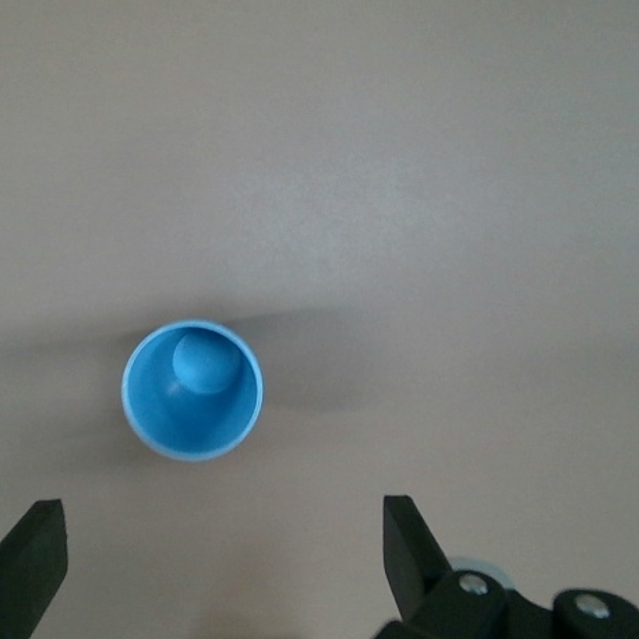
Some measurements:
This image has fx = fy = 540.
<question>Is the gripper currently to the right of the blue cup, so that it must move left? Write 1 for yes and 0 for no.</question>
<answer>1</answer>
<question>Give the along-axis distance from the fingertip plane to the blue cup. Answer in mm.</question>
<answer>268</answer>
